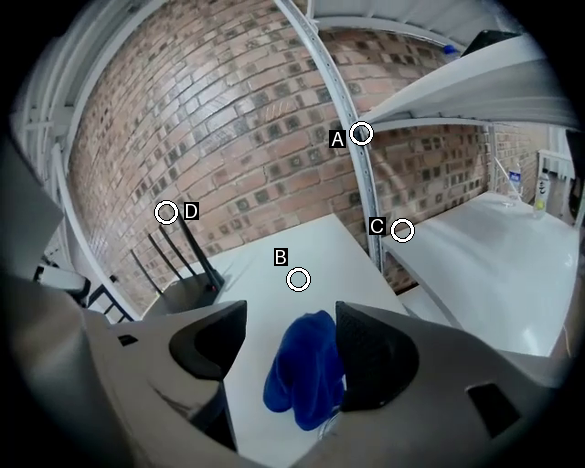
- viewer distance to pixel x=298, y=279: 270 millimeters
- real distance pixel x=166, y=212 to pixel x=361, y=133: 818 millimeters
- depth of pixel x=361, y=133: 315 millimeters
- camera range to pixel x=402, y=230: 463 millimeters
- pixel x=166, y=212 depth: 503 millimeters
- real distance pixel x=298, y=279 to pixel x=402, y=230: 479 millimeters
